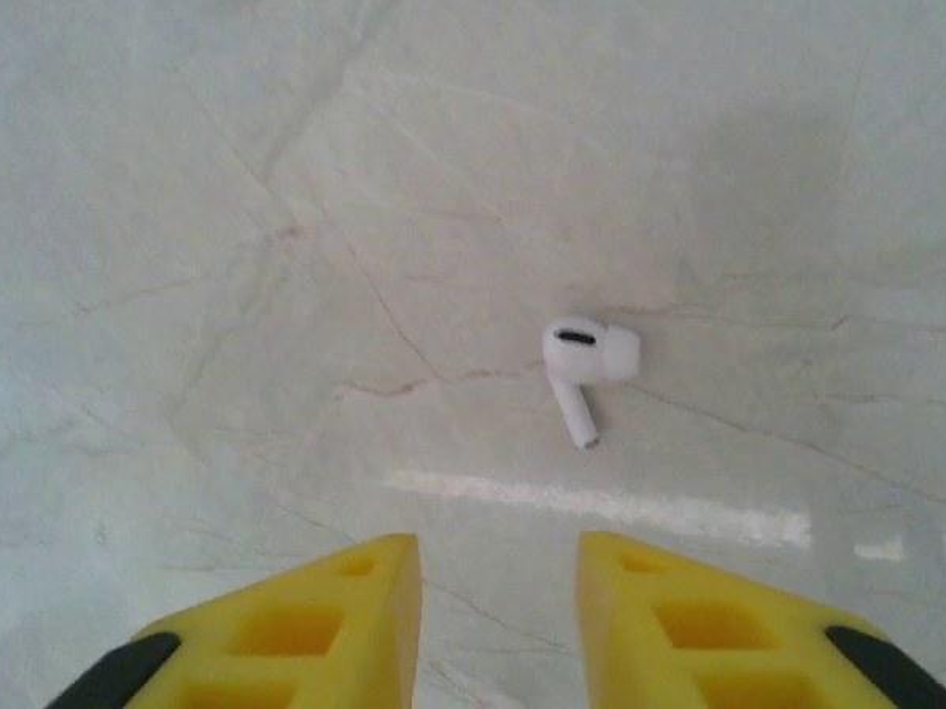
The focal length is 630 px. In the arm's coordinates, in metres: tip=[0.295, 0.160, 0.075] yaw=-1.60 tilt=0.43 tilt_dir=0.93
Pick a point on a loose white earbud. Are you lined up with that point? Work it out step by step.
Loose white earbud: pixel (587, 363)
Where the gripper would land: (590, 419)
Error right in the picture ≈ 0.001 m
Error up in the picture ≈ 0.017 m
Picture right, in the arm's axes = (cos(yaw), sin(yaw)) = (cos(-1.60), sin(-1.60)) = (-0.029, -1.000)
Picture up, in the arm's axes = (-sin(yaw), cos(yaw)) = (1.000, -0.029)
Move = error right · picture right + error up · picture up = 0.001 · (-0.029, -1.000) + 0.017 · (1.000, -0.029) = (0.017, -0.001) m
Goal = tip + move = (0.295, 0.160) + (0.017, -0.001) = (0.312, 0.159) m
Distance to move = √(0.017² + (-0.001)²) = 0.017 m
Lined up (within 0.02 m)? 0.017 < 0.02, so yes
